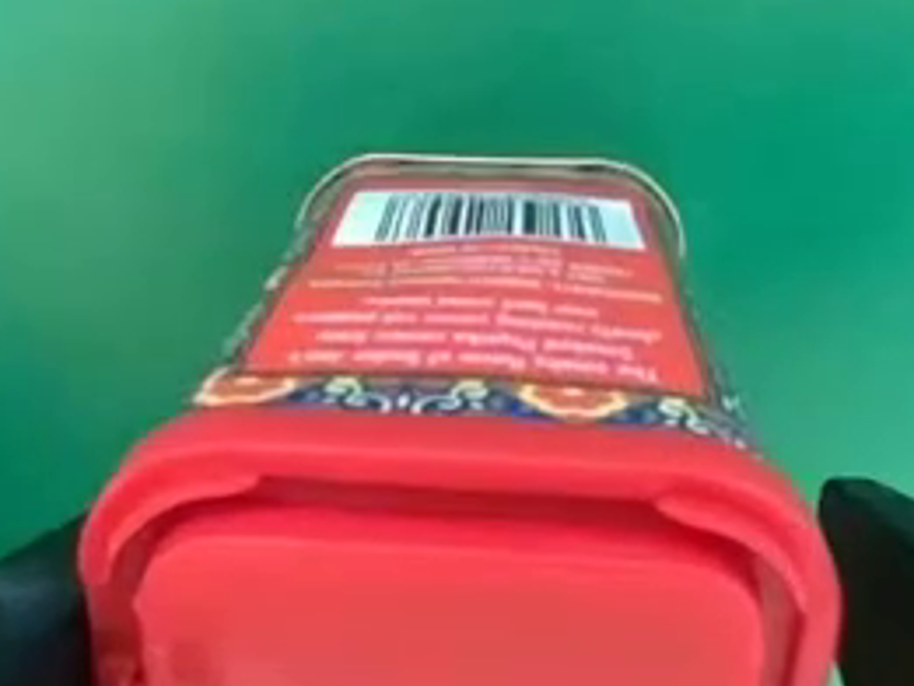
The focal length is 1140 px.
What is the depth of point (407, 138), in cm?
15.5
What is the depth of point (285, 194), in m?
0.162
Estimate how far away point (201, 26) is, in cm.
15.4
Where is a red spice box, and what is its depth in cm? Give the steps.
Pixel: (457, 568)
Edge pixels: (85, 553), (824, 553)
Span in the image = 824 - 85 = 739 px
Actual span ≈ 5.5 cm
Distance from the camera = focal length * actual span / span in the image = 1140 * 5.5 / 739 = 8.5 cm
